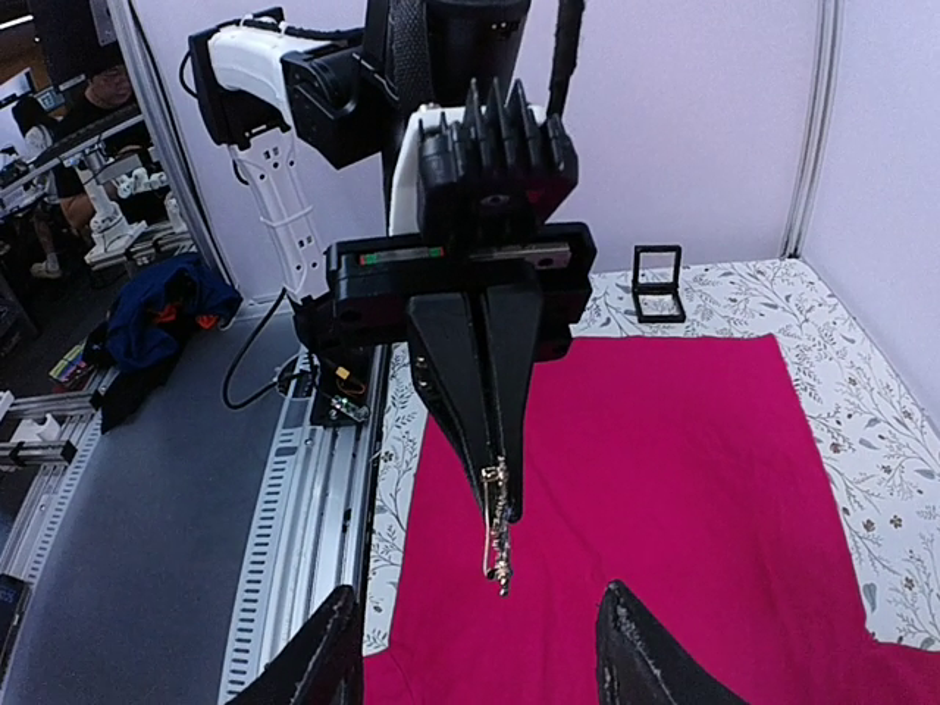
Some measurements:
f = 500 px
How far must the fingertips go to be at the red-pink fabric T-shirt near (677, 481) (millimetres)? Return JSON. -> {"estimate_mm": 448}
